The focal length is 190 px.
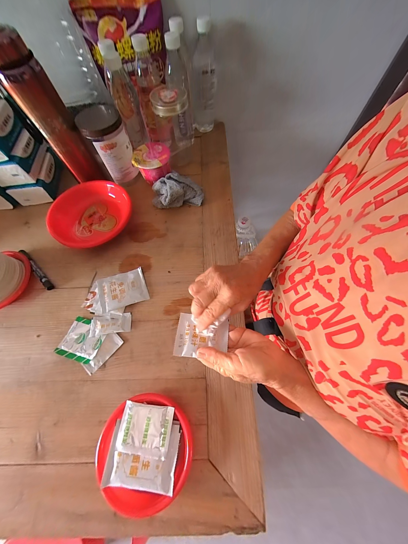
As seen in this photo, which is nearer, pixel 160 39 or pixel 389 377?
pixel 389 377

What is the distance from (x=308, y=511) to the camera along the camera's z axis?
0.838 meters

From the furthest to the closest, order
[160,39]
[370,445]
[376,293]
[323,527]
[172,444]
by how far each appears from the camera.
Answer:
[323,527] > [160,39] > [172,444] > [370,445] > [376,293]

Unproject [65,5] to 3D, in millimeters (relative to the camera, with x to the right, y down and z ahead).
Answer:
(-278, -536, 379)

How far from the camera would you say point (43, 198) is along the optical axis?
1.658ft

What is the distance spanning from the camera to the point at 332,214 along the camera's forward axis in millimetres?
242

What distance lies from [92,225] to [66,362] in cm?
30.9

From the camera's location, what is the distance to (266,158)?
0.790 metres

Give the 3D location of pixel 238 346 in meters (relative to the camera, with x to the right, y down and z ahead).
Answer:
(0.050, 0.110, 0.278)

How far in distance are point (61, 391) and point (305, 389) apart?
404mm

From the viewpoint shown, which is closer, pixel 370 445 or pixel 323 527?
pixel 370 445

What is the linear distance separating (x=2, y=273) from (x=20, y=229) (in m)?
0.167

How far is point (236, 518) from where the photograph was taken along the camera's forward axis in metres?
0.274

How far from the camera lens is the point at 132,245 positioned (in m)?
0.456

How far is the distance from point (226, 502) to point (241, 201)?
1050mm

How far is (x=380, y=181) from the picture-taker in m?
0.193

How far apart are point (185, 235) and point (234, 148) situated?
532 millimetres

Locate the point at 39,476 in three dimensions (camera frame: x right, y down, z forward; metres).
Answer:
(-0.259, 0.321, 0.297)

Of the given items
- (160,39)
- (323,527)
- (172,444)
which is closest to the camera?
(172,444)

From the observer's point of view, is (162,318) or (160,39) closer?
(162,318)

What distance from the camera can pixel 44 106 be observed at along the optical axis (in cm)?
36.3

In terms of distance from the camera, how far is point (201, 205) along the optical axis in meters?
0.495

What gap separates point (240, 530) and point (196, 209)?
58.4cm
